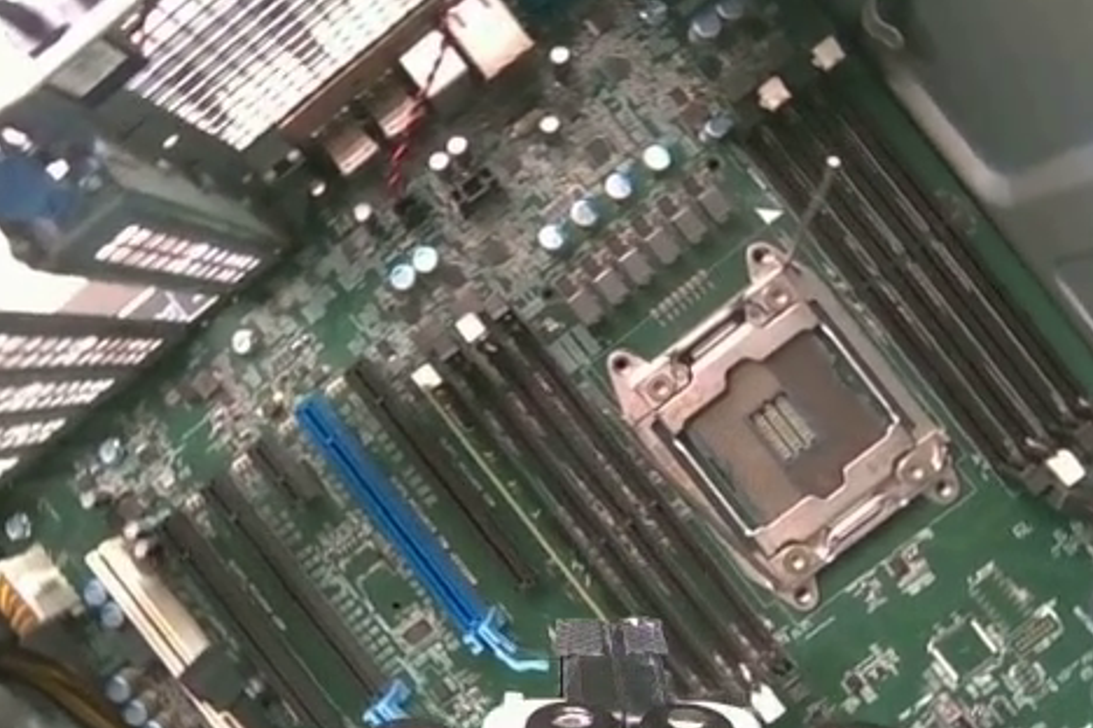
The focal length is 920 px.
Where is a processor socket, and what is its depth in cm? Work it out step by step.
Pixel: (771, 414)
Endpoints: (703, 323), (867, 533)
Size in the image = sqrt((867 - 703)**2 + (533 - 323)**2) = 266 px
Real size ~ 8.5 cm
Depth = focal length * real size / size in the image = 920 * 8.5 / 266 = 29.4 cm
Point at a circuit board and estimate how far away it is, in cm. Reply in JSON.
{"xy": [454, 320], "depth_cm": 30.2}
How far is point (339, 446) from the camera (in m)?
0.295
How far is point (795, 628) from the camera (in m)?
0.300
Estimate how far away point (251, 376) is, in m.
0.307
